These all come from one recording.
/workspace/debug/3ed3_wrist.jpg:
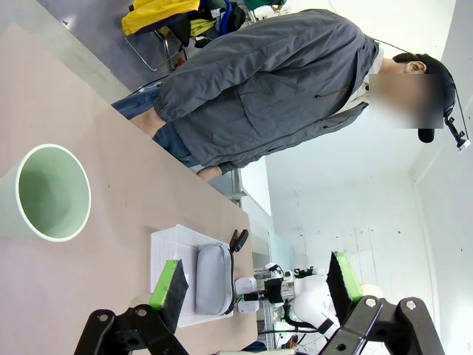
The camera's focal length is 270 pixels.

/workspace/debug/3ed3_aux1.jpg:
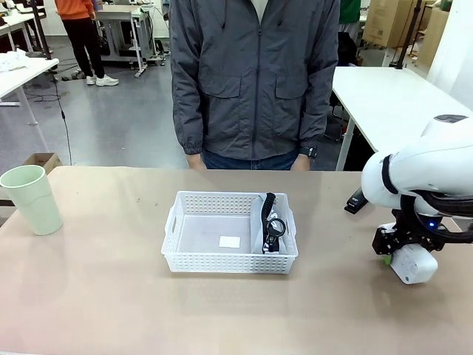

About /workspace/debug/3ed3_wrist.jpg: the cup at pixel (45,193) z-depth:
25 cm
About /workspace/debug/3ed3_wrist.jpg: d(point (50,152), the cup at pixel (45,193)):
8 cm
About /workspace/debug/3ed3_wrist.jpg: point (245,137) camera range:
76 cm
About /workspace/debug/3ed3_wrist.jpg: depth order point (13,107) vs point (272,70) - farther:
Point (272,70)
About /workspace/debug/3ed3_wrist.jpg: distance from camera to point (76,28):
131 cm
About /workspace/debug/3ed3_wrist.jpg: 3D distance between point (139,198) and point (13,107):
33 cm
